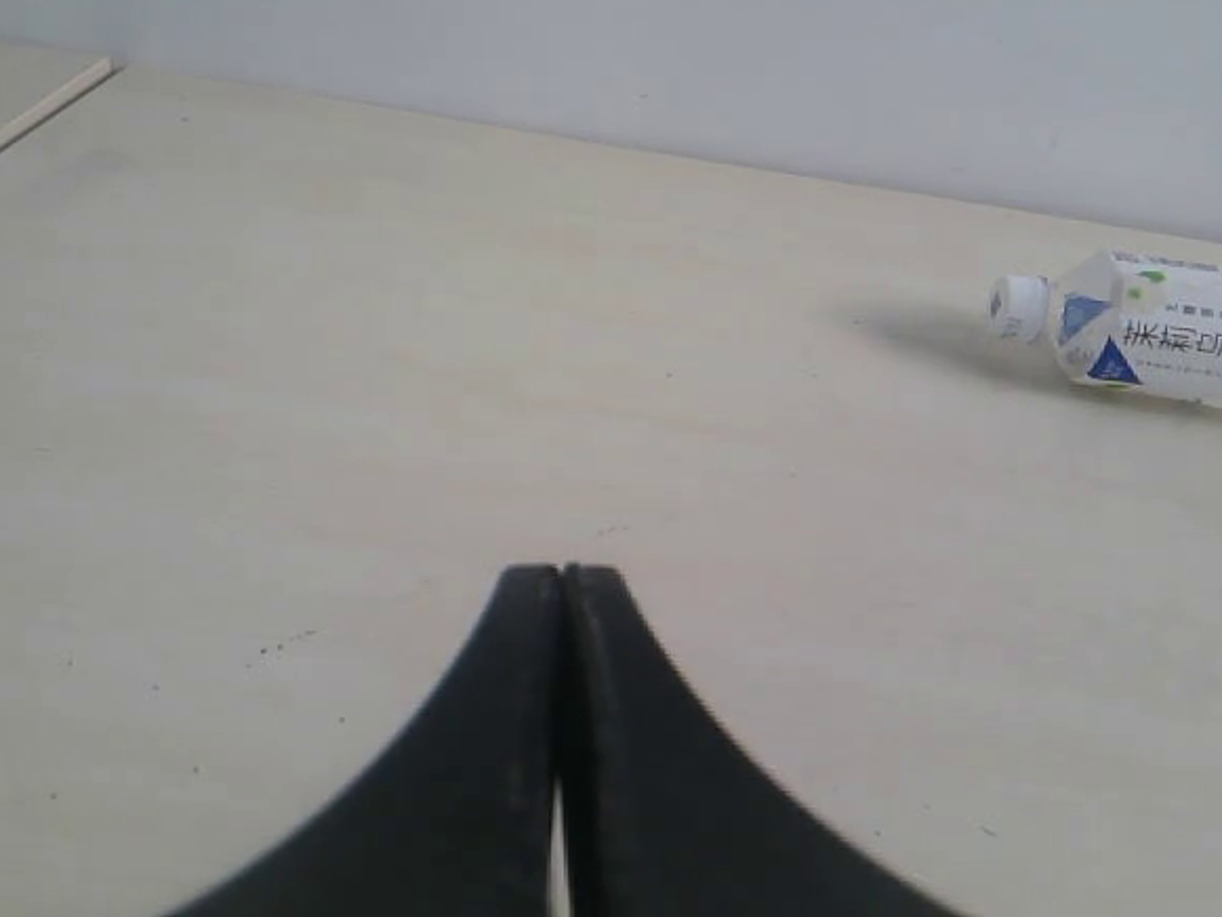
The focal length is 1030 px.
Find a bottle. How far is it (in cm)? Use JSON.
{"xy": [1136, 322], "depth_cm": 45.7}
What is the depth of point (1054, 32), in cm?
60.2
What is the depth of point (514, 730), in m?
0.081
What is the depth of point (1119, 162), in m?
0.641
